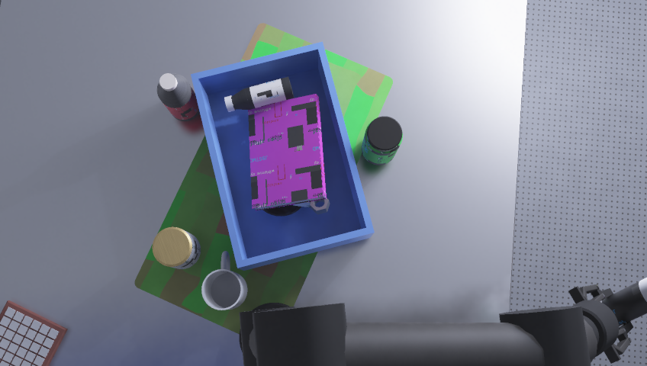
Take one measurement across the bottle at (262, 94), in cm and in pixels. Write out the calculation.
Actual span ~ 13.2 cm
Endpoints: (225, 105), (291, 87)
Span in the image = sqrt((291 - 225)**2 + (105 - 87)**2) = 68 px
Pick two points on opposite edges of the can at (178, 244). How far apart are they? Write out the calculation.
Actual span ~ 7.0 cm
Endpoints: (168, 265), (185, 231)
Span in the image = sqrt((185 - 168)**2 + (265 - 231)**2) = 38 px
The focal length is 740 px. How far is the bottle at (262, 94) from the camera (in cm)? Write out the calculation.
Distance from the camera = focal length * actual span / span in the image = 740 * 13.2 / 68 = 143.6 cm
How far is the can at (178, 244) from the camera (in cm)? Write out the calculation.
Distance from the camera = focal length * actual span / span in the image = 740 * 7.0 / 38 = 136.3 cm
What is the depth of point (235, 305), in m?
1.382
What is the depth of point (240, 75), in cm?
146.7
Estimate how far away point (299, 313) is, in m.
0.758
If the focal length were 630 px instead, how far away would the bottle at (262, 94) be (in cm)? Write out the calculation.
Distance from the camera = focal length * actual span / span in the image = 630 * 13.2 / 68 = 122.3 cm
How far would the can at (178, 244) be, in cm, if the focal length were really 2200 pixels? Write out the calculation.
Distance from the camera = focal length * actual span / span in the image = 2200 * 7.0 / 38 = 405.3 cm
